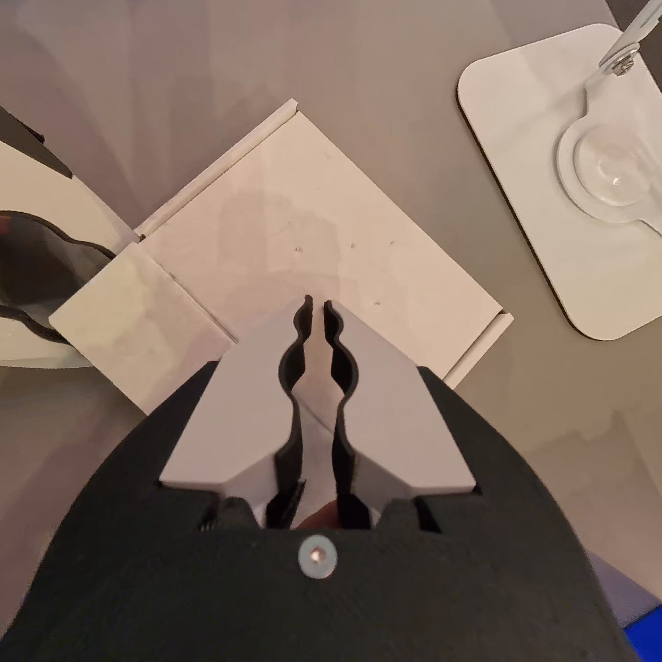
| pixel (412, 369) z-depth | 0.095 m. |
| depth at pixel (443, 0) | 0.256 m. |
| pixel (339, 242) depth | 0.160 m. |
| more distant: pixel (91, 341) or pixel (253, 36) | Pixel (253, 36). |
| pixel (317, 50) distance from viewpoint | 0.232 m. |
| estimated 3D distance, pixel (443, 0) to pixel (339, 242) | 0.245 m. |
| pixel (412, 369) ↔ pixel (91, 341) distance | 0.136 m. |
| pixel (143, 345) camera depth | 0.139 m. |
